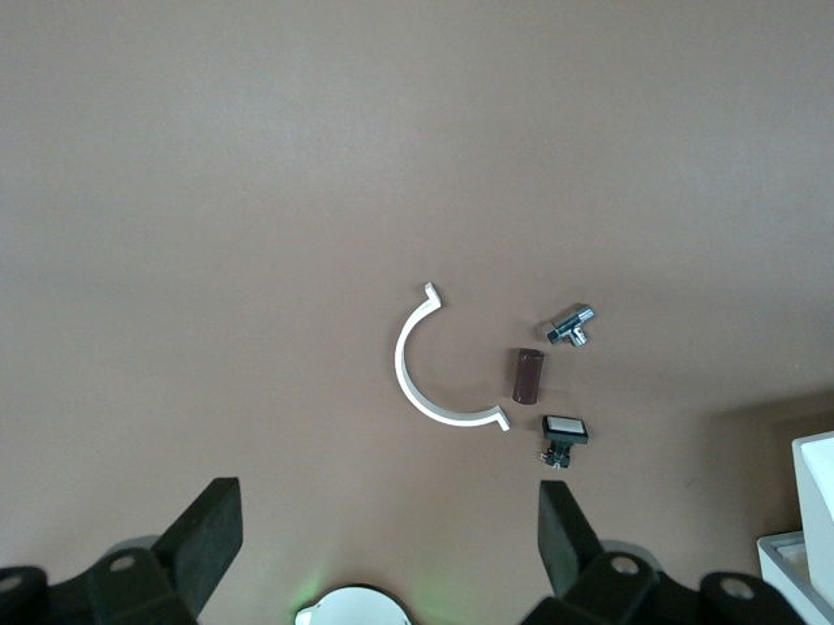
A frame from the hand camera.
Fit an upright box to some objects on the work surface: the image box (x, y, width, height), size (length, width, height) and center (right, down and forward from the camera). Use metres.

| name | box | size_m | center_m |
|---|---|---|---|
| dark brown cylinder | [512, 348, 33, 57] | [0.063, 0.028, 0.021] | [0.132, 0.074, 0.603] |
| white curved plastic part | [395, 283, 115, 148] | [0.195, 0.094, 0.020] | [0.025, 0.071, 0.614] |

